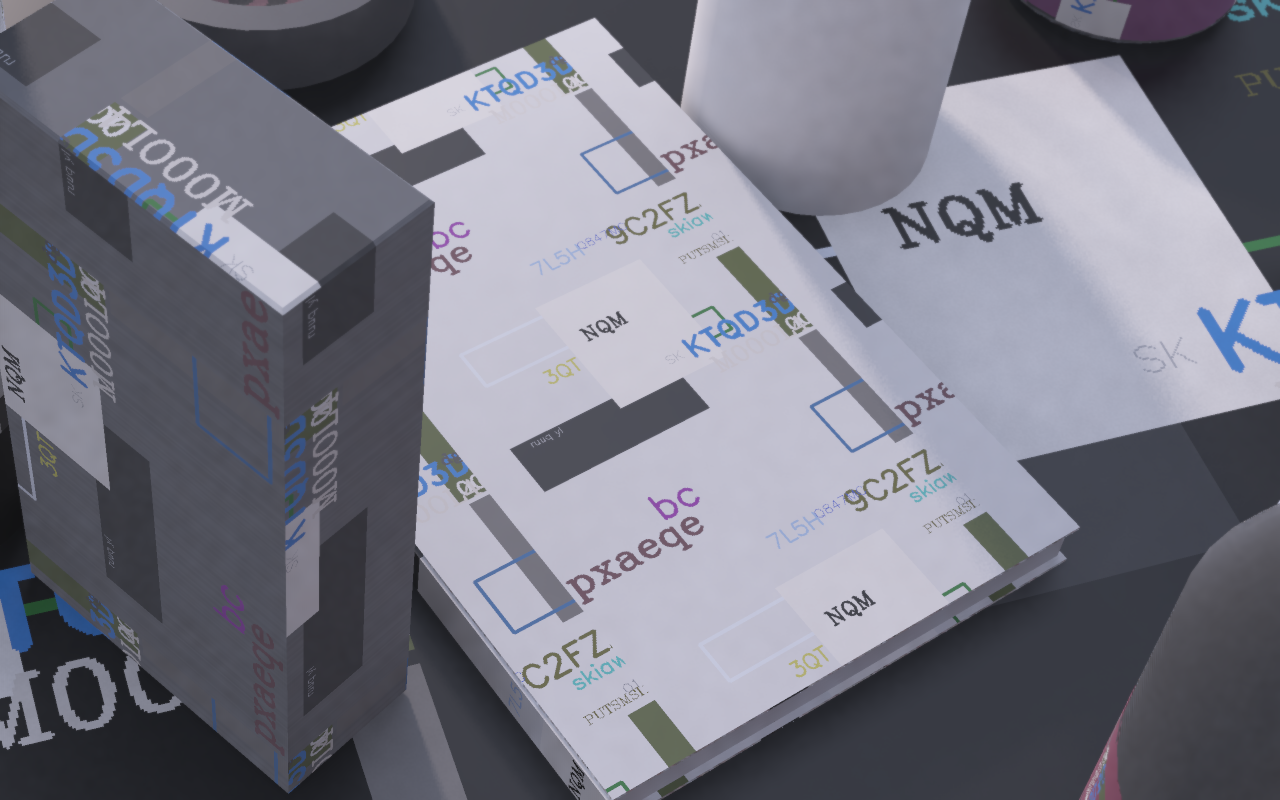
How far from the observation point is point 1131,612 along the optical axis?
636 mm

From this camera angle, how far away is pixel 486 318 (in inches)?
25.77

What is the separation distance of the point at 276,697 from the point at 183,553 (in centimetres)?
3.9

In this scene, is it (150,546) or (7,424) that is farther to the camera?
(7,424)

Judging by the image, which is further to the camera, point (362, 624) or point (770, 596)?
point (770, 596)

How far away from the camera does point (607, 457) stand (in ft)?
2.067

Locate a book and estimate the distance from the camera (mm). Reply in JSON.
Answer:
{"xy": [669, 432], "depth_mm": 637}

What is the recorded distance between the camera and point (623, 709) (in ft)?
1.916

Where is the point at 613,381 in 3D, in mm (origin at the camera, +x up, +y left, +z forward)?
(5, 7, 646)

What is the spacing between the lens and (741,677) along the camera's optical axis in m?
0.593

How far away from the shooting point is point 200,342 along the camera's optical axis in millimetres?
472

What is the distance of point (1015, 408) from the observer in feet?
2.212

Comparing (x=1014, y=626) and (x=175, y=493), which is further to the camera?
(x=1014, y=626)

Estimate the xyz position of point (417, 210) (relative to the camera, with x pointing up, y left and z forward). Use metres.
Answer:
(0.035, 0.041, 0.461)

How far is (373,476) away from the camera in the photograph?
51.3 cm

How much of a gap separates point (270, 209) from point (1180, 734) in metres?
0.188

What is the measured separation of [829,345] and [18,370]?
223mm

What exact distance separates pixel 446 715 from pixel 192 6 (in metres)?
0.231
